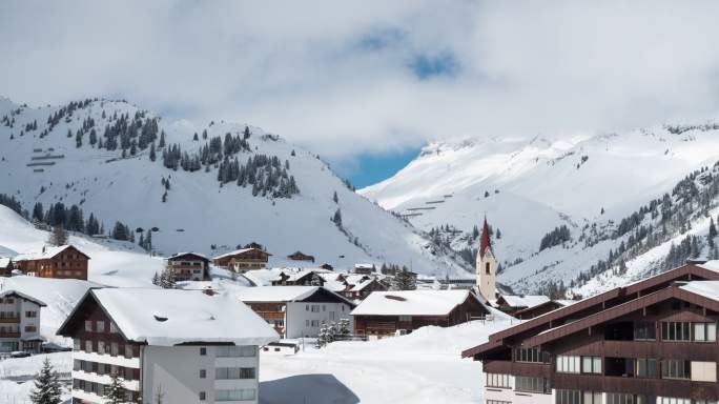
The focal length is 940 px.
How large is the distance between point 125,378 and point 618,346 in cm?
3873

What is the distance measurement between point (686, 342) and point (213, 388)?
37.4m

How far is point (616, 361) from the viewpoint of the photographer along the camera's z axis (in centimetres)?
4788

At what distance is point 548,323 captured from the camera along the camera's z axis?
50.9 meters

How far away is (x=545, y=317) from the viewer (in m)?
50.7

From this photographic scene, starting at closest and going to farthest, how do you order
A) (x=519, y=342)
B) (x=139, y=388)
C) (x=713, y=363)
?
(x=713, y=363) < (x=519, y=342) < (x=139, y=388)

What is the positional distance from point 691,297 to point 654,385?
16.5 ft

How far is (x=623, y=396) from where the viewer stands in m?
47.0

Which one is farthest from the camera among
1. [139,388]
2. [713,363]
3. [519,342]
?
[139,388]

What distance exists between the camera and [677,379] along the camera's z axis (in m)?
45.5

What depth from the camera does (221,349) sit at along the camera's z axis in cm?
7125

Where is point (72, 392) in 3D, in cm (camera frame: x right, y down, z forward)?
(-2438, 1618, 7931)

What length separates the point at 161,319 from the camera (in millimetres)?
71250

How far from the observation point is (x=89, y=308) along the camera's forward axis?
254ft

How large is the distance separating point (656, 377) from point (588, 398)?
395 cm

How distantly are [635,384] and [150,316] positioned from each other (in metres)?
39.0

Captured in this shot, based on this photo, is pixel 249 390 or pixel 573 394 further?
pixel 249 390

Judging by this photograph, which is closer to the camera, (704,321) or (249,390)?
(704,321)

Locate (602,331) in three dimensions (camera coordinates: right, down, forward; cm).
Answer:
(1246, 665, 4791)

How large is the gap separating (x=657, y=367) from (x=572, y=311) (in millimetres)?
6001

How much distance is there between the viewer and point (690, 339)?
45.2 m

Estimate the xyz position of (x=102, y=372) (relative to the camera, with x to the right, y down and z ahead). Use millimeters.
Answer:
(-20383, 13547, 74188)

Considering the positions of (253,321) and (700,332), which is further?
(253,321)
